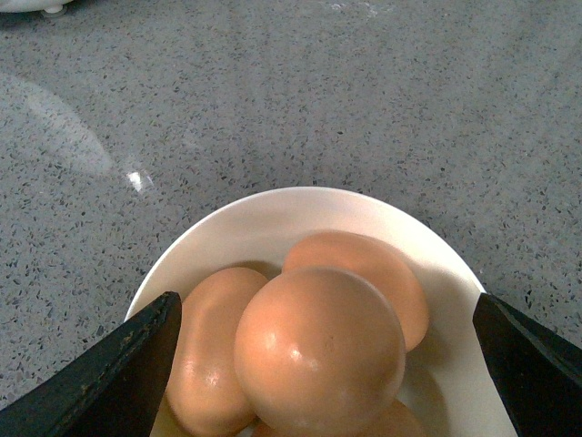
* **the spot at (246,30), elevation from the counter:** 0.00 meters.
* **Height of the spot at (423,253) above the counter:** 0.04 meters.
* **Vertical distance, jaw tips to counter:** 0.06 meters.
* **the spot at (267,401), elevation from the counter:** 0.07 meters.
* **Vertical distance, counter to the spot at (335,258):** 0.04 meters.
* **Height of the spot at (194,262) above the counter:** 0.04 meters.
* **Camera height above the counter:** 0.16 meters.
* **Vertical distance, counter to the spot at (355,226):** 0.04 meters.
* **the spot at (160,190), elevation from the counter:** 0.00 meters.
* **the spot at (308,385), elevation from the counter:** 0.07 meters.
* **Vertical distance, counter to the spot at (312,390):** 0.07 meters.
